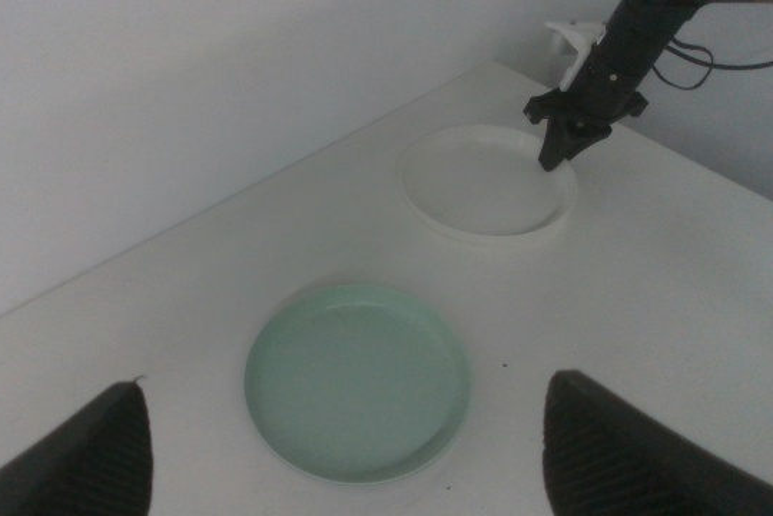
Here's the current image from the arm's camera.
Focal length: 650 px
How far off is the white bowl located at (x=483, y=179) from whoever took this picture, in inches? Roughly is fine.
28 in

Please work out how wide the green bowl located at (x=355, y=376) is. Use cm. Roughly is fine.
19 cm

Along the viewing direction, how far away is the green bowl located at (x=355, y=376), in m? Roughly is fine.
0.55 m

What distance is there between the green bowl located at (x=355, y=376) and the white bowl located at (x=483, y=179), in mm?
286 mm

